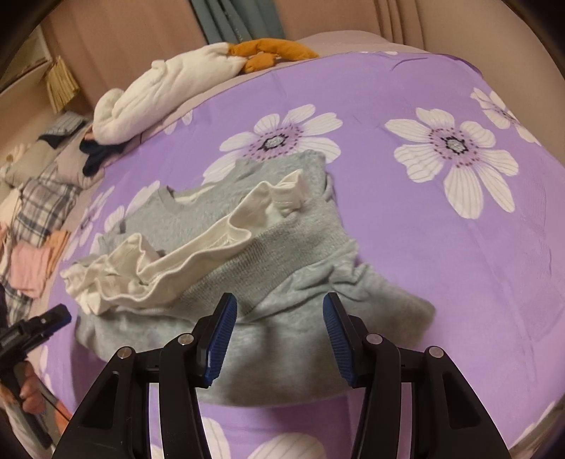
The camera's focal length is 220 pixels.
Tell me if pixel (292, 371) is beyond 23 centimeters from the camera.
no
